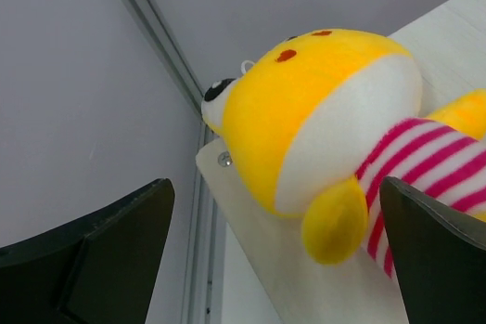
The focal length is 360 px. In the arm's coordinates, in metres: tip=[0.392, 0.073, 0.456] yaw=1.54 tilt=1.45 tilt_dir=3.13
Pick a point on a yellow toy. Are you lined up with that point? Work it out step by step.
Yellow toy: pixel (320, 122)
Spot straight below the gripper: (289, 223)
Gap right in the picture ≈ 0.020 m
Gap up in the picture ≈ 0.036 m
Picture right, in the arm's axes = (cos(yaw), sin(yaw)) = (cos(1.54), sin(1.54)) = (0.031, 1.000)
Picture up, in the arm's axes = (-sin(yaw), cos(yaw)) = (-1.000, 0.031)
Move = gap right × picture right + gap up × picture up = 0.020 × (0.031, 1.000) + 0.036 × (-1.000, 0.031) = (-0.035, 0.021) m
Target = tip + move = (0.392, 0.073) + (-0.035, 0.021) = (0.357, 0.094) m
Length of the move = √((-0.035)² + 0.021²) = 0.041 m
Lined up (within 0.02 m)? 0.041 ≥ 0.02, so no
